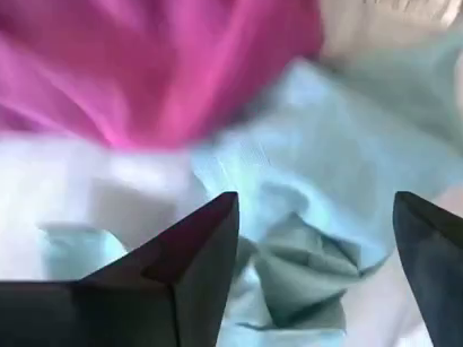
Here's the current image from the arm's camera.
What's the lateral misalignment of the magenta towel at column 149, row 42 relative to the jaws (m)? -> 0.061 to the left
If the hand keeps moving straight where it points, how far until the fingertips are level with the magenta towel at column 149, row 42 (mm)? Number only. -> 41
